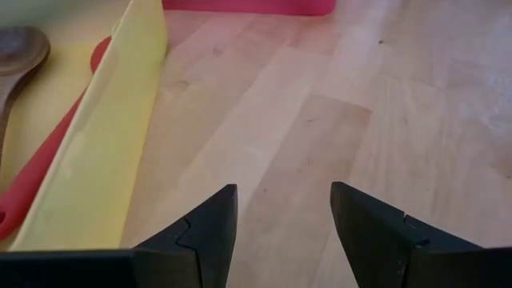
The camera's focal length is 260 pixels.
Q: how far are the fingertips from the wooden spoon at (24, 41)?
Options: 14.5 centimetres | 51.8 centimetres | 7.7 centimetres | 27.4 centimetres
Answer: 27.4 centimetres
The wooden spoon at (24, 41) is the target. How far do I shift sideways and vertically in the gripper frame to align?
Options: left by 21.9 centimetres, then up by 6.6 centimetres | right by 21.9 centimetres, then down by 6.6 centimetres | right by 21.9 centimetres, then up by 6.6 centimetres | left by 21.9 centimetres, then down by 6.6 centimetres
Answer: left by 21.9 centimetres, then up by 6.6 centimetres
